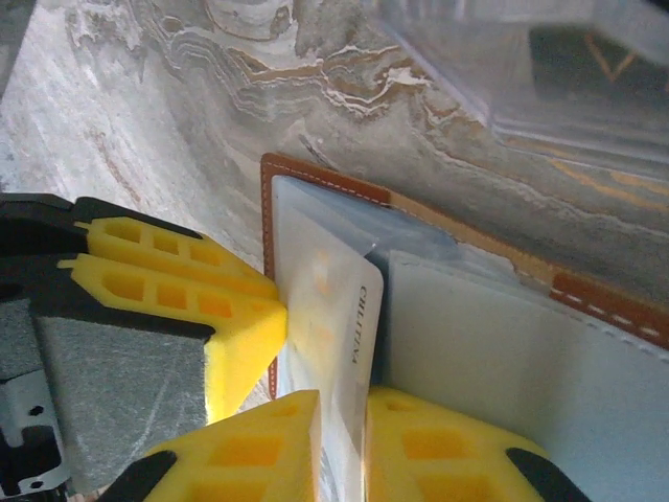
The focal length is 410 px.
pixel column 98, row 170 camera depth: 26.6 cm
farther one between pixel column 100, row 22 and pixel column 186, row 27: pixel column 100, row 22
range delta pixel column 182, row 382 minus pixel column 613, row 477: 3.6 cm
